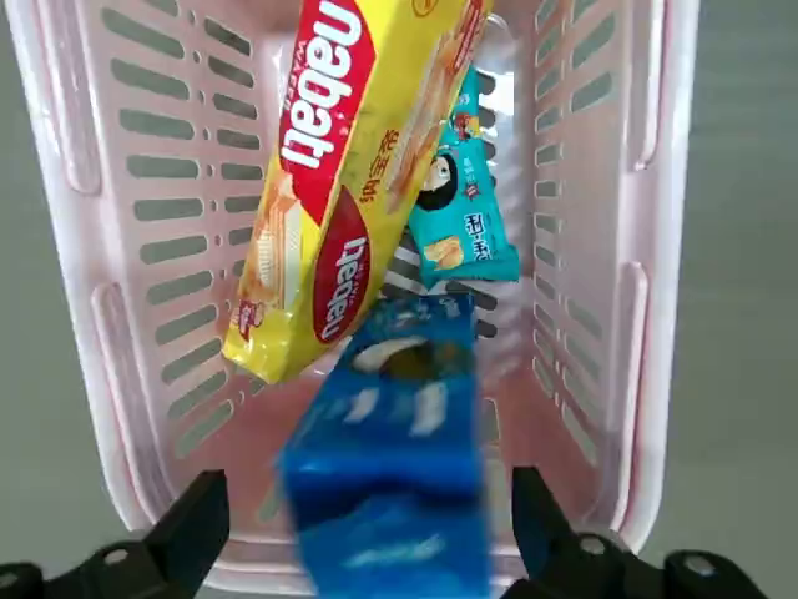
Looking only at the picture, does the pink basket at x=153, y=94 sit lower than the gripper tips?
No.
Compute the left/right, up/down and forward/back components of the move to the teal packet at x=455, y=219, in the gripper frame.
Right: 3.7 cm, up: 8.6 cm and forward: 11.1 cm.
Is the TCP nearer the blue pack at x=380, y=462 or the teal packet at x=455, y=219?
The blue pack.
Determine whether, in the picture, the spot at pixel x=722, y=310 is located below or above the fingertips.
Above.
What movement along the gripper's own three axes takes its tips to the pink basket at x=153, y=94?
Left: 9.0 cm, up: 13.3 cm and forward: 5.2 cm.
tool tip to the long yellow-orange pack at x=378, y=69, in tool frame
Right: 0.1 cm, up: 13.3 cm and forward: 2.8 cm.
